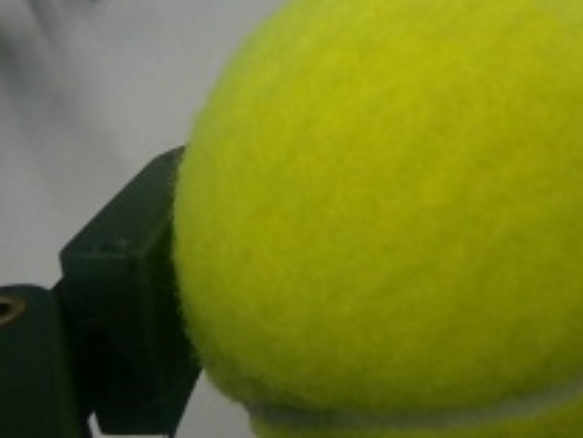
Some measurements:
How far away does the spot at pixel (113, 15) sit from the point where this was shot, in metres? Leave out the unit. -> 0.253
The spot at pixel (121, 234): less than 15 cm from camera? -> yep
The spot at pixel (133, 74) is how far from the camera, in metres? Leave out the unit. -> 0.237
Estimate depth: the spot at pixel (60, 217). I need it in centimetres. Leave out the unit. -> 22.9
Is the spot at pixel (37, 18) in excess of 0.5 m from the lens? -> nope
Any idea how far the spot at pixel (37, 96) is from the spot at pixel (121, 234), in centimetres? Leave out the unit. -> 19.9
